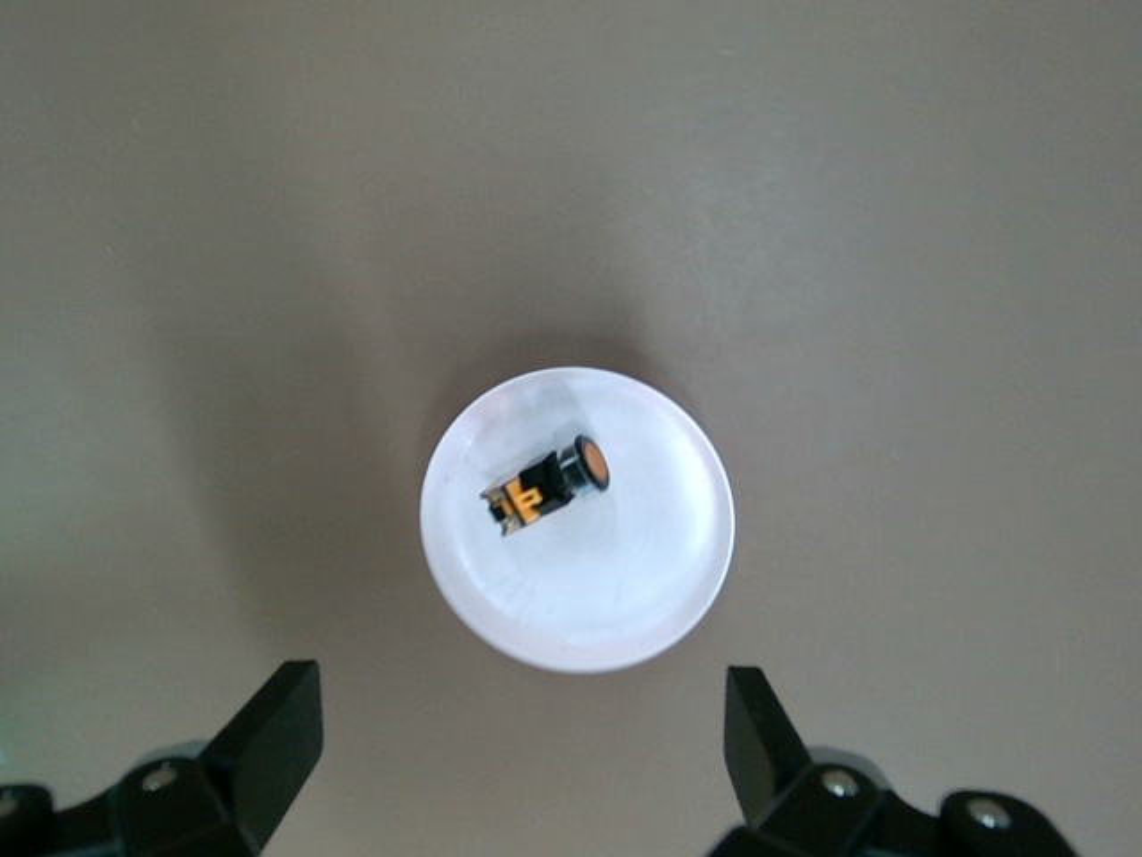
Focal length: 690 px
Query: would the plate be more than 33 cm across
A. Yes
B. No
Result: B
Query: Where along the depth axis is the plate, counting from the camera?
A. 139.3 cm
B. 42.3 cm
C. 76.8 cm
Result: B
